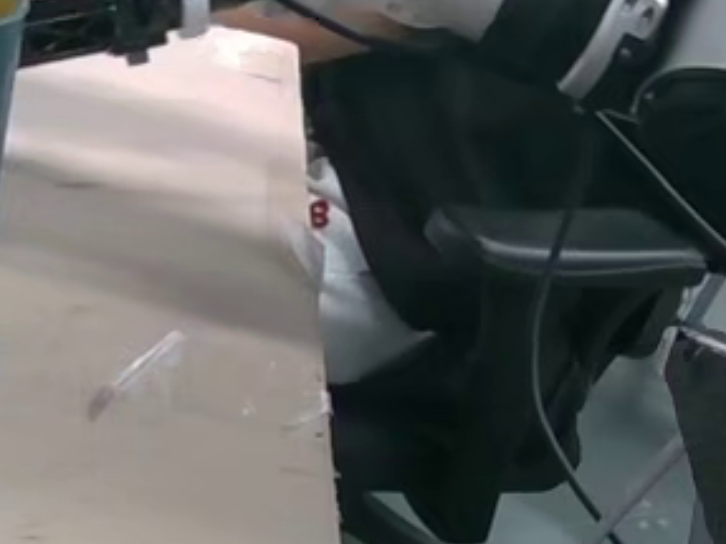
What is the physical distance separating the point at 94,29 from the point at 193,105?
0.16 meters

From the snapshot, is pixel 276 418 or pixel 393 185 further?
pixel 393 185

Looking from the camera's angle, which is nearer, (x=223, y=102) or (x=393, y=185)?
(x=223, y=102)

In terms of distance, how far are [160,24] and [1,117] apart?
0.09 meters

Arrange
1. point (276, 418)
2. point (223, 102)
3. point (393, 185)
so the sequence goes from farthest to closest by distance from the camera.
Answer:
point (393, 185)
point (223, 102)
point (276, 418)

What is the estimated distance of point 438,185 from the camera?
0.90 metres

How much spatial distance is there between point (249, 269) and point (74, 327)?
88 millimetres

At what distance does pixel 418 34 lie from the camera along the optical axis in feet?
1.41

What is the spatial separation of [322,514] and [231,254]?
0.483 ft

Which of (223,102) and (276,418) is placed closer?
(276,418)

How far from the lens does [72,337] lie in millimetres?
330

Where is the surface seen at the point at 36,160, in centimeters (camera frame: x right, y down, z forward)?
(-14.5, -5.0, 43.2)

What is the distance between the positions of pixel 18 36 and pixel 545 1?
201mm

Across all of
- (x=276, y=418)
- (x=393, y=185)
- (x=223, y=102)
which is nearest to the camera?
(x=276, y=418)

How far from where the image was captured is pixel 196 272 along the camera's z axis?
0.39 meters

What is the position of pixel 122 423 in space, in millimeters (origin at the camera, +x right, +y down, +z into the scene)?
(-74, 46, 299)

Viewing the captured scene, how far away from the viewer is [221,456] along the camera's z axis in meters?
0.30

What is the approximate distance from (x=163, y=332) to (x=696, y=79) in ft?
0.73

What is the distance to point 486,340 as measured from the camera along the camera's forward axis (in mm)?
820

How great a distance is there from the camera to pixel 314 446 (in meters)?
0.32

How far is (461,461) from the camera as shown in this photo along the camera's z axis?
873 millimetres

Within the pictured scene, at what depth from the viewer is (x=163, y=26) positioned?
0.40m

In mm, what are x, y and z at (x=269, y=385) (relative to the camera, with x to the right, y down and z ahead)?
(-32, 39, 339)
